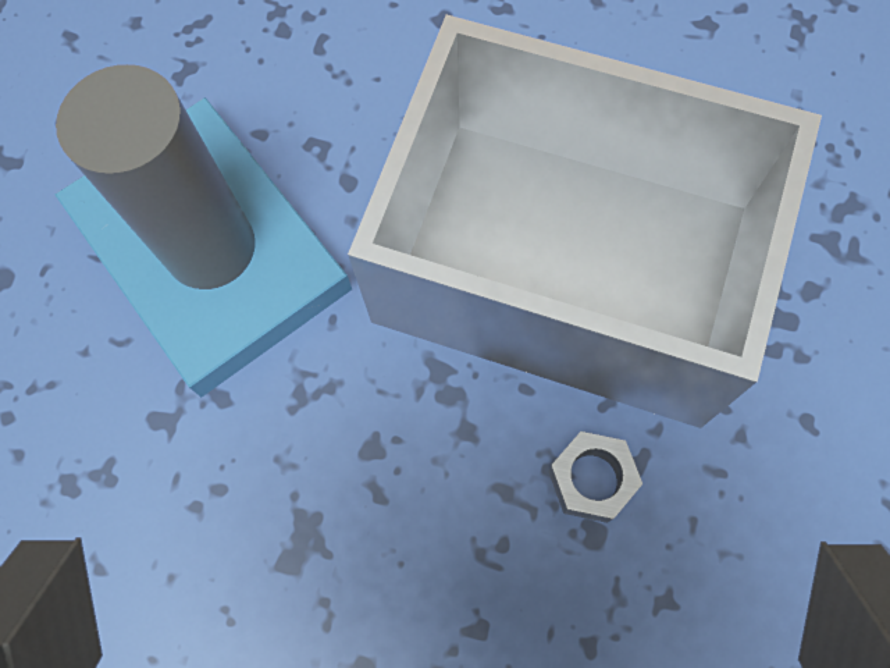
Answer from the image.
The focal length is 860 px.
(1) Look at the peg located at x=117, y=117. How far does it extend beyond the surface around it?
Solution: 62 millimeters.
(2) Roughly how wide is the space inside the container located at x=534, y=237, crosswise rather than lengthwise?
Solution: 58 millimeters.
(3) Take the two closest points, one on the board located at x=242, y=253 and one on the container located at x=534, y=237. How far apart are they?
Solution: 8 millimeters.
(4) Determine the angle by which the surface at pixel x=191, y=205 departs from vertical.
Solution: 0 deg.
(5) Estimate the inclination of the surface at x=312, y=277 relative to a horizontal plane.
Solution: 0 deg.
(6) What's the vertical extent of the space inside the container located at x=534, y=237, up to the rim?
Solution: 42 millimeters.
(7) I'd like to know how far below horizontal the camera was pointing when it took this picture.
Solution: 72 deg.
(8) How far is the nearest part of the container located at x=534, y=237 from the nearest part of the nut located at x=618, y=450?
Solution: 12 millimeters.
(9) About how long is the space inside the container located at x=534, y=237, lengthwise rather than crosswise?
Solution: 83 millimeters.
